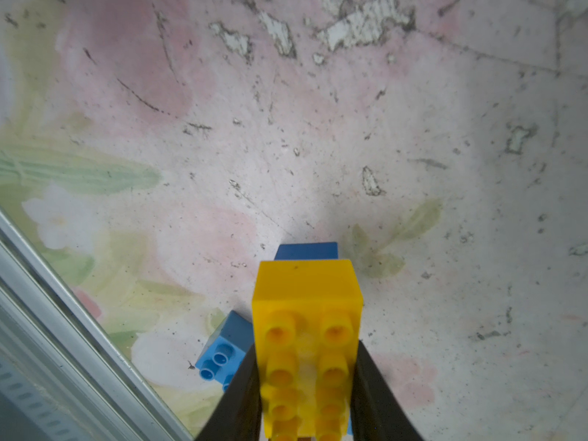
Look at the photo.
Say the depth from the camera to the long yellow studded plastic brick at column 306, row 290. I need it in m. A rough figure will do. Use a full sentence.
The long yellow studded plastic brick at column 306, row 290 sits about 0.07m away.
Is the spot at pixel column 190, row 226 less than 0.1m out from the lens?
no
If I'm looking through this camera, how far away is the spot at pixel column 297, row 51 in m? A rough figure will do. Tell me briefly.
I'd estimate 0.10m.
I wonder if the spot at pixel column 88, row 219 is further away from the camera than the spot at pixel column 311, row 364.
yes
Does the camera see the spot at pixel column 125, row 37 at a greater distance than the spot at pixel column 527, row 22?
yes
